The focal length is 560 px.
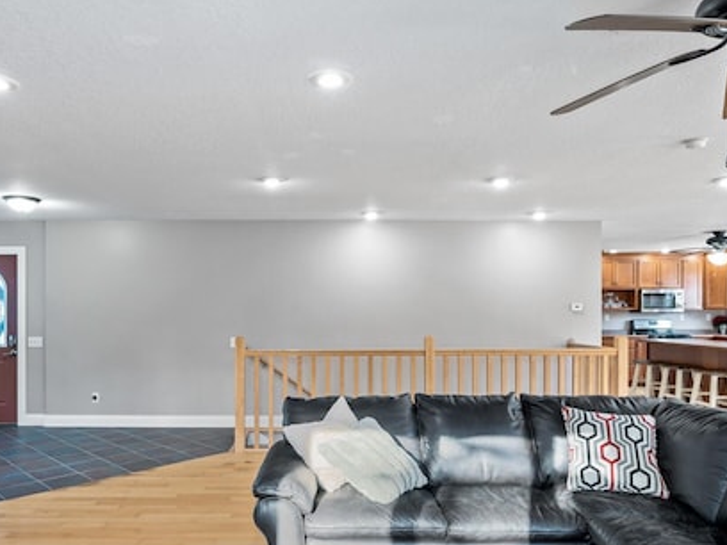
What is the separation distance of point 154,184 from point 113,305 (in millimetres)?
2384

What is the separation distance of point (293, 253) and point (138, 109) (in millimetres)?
3768

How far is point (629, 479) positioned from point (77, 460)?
4.65 metres

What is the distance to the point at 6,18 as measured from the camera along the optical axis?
2197 millimetres

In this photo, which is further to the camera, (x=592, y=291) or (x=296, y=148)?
(x=592, y=291)

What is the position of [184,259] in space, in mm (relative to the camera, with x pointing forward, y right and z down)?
(6766, -2183, -152)

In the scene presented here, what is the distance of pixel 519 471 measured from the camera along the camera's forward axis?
123 inches

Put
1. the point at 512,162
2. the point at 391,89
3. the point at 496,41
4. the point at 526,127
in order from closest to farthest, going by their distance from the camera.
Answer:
the point at 496,41, the point at 391,89, the point at 526,127, the point at 512,162

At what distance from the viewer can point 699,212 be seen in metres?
6.61

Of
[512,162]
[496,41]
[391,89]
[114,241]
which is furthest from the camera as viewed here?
[114,241]

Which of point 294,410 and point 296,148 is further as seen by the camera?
point 296,148

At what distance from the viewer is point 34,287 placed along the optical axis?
6.61 metres

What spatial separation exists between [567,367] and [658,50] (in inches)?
189

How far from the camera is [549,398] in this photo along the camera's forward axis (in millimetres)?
3481

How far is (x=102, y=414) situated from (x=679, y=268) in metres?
9.98

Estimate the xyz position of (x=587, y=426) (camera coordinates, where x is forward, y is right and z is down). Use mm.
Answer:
(3093, 1216, 848)

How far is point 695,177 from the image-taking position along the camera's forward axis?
4942 millimetres

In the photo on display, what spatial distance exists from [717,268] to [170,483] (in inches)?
402

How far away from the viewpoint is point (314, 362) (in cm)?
566

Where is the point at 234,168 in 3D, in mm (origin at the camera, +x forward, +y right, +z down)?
(4468, -1026, -812)

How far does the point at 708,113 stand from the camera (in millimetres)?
3431

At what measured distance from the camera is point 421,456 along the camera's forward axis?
10.4 feet

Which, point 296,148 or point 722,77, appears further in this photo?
point 296,148
